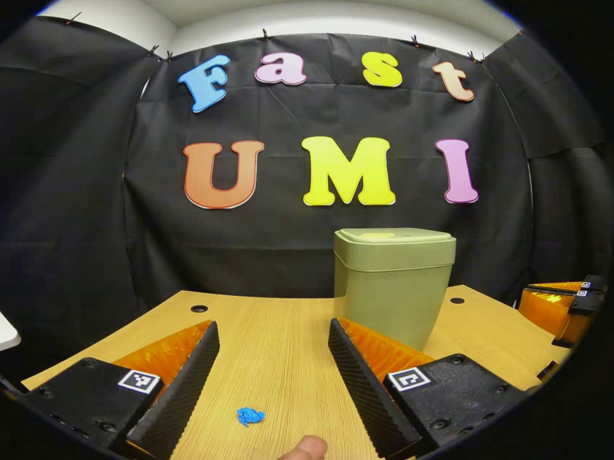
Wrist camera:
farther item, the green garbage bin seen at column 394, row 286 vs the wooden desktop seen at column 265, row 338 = The wooden desktop.
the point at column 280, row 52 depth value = 747mm.
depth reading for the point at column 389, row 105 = 800mm.
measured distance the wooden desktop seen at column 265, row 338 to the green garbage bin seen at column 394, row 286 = 318mm.
